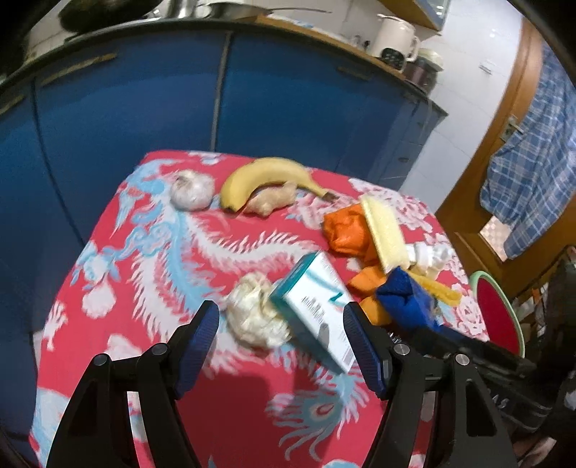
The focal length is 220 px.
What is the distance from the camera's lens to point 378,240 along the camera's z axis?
0.719 ft

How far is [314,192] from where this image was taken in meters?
0.323

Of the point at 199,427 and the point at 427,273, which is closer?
the point at 199,427

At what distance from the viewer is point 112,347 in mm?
129

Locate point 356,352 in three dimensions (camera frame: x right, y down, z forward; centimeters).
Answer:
(3.4, 5.0, 9.1)

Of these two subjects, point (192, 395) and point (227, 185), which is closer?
point (192, 395)

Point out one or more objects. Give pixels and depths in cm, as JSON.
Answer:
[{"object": "crumpled white paper ball", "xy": [256, 317], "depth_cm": 13.6}, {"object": "banana", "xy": [263, 176], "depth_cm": 28.4}, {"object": "red flowered tablecloth", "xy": [151, 274], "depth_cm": 18.4}]

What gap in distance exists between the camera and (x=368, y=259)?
0.814ft

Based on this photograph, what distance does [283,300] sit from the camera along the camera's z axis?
0.135 metres

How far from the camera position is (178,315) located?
0.545 feet

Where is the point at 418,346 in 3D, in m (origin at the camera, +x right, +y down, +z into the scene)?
(0.110, 0.081, 0.143)

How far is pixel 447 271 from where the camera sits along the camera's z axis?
0.287m

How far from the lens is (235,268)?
211mm

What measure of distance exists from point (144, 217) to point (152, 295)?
0.106 m

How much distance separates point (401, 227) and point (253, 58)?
1.425ft

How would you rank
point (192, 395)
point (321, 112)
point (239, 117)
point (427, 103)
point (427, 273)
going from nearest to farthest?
point (192, 395), point (427, 273), point (239, 117), point (321, 112), point (427, 103)

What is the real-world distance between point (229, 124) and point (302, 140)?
237 mm

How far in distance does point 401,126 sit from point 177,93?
35.32 inches
